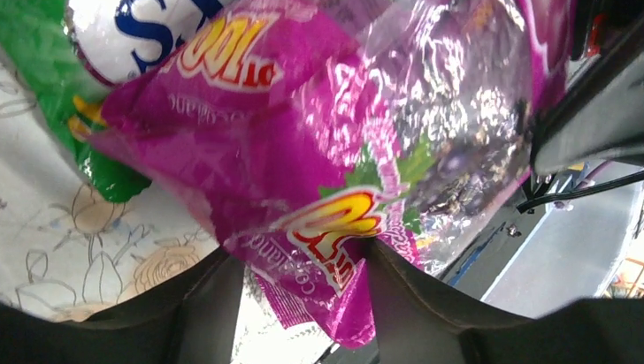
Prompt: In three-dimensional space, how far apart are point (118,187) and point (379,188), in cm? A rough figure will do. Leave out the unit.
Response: 8

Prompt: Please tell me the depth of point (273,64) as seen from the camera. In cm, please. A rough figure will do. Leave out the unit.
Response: 8

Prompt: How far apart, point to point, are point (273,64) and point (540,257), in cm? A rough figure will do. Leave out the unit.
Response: 44

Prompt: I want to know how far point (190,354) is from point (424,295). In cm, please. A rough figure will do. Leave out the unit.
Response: 5

